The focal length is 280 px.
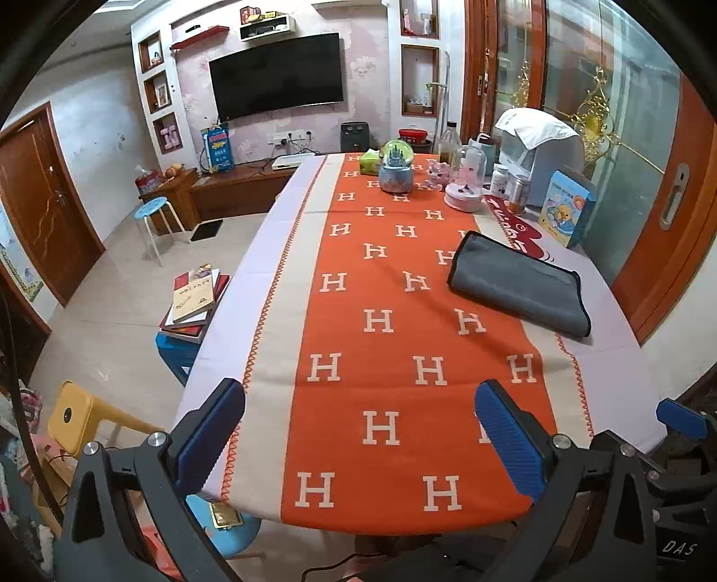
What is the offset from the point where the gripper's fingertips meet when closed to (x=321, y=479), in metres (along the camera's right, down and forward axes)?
(-0.043, 0.175, 0.148)

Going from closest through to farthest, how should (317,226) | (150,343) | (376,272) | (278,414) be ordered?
(278,414) < (376,272) < (317,226) < (150,343)

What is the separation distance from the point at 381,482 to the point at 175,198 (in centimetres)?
255.0

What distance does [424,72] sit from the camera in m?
1.550

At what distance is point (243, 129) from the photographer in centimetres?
197.0

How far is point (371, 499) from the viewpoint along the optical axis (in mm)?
260

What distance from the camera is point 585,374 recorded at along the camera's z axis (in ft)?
1.108

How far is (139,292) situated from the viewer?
164.2cm

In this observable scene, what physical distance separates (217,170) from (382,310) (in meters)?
2.497

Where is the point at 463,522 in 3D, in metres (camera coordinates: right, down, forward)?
(0.124, 0.257, 0.229)

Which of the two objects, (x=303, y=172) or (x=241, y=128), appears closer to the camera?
(x=303, y=172)

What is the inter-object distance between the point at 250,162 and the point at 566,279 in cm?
258.0

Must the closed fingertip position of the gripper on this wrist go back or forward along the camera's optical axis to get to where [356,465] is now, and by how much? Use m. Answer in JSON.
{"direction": "forward", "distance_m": 0.160}

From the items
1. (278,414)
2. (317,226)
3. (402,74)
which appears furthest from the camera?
(402,74)

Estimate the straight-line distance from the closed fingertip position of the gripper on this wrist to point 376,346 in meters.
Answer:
0.279

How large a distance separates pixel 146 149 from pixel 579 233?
11.729ft

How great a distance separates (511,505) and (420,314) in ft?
1.070

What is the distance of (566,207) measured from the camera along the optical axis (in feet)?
1.726

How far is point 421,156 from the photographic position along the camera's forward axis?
0.982 meters

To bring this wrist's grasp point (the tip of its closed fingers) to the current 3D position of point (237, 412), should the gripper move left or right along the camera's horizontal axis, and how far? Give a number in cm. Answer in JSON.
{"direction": "left", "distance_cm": 4.9}

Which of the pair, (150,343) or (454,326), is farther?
(150,343)

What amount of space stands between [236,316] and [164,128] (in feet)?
8.885

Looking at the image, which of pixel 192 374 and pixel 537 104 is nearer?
pixel 192 374

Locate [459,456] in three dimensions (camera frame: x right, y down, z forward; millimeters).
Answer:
(127, 190, 288)

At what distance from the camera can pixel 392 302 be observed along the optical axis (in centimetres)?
46.3

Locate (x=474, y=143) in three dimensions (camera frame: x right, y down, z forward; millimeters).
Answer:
(404, -553, 771)

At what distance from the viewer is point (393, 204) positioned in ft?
2.279
